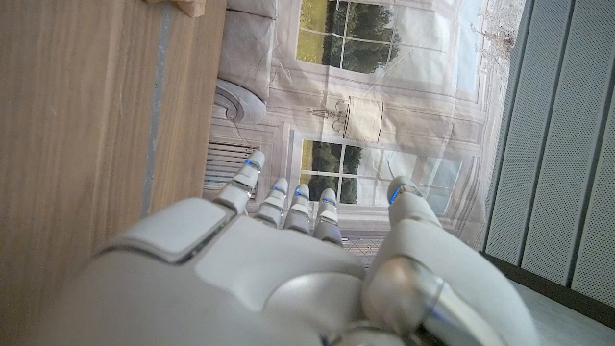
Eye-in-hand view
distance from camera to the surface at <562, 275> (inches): 40.1
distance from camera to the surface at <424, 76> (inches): 23.6
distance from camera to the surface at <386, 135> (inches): 25.5
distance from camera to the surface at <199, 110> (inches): 17.5
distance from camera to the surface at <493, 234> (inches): 52.6
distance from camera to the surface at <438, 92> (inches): 24.1
